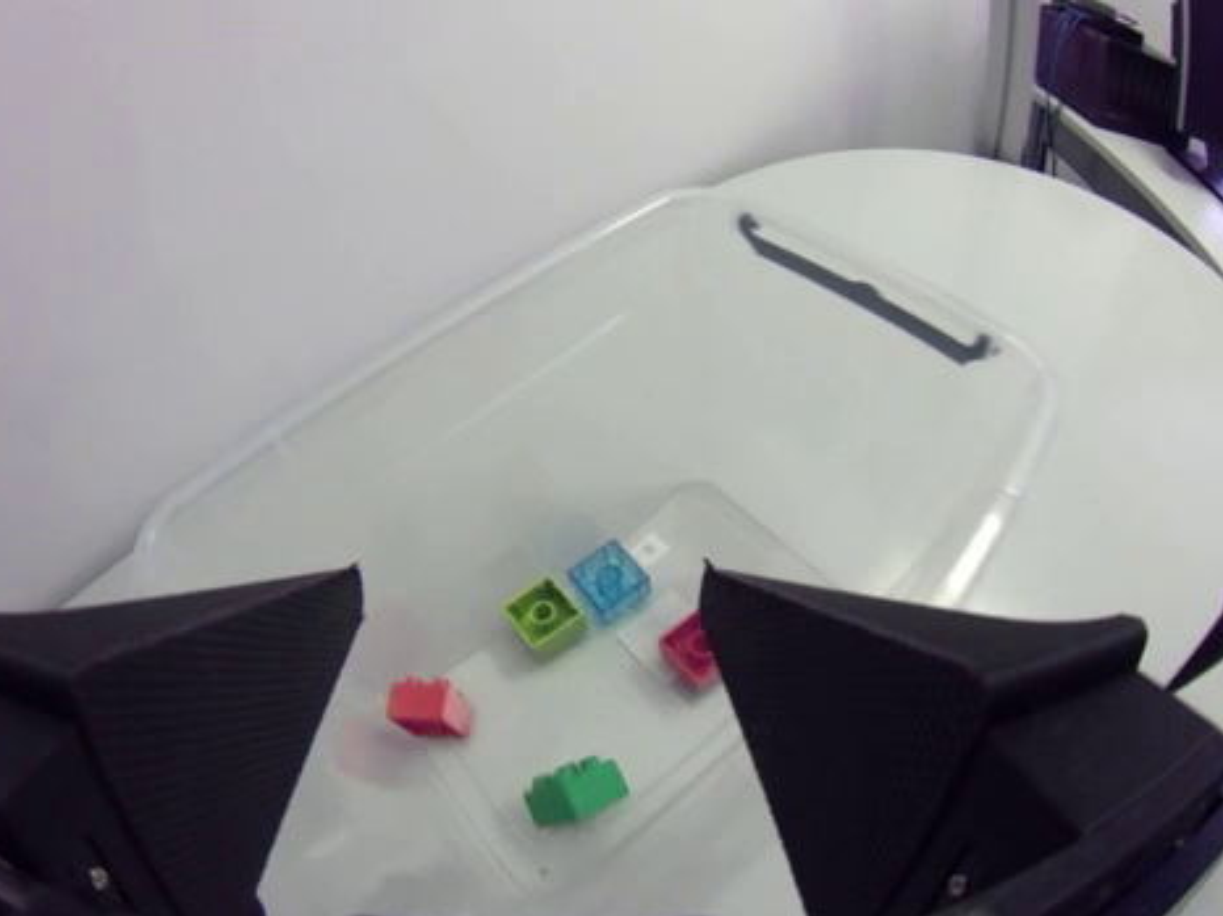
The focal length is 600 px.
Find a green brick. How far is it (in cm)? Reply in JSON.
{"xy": [544, 615], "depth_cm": 30.1}
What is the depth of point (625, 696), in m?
0.277
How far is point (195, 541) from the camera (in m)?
0.176
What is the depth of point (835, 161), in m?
0.596
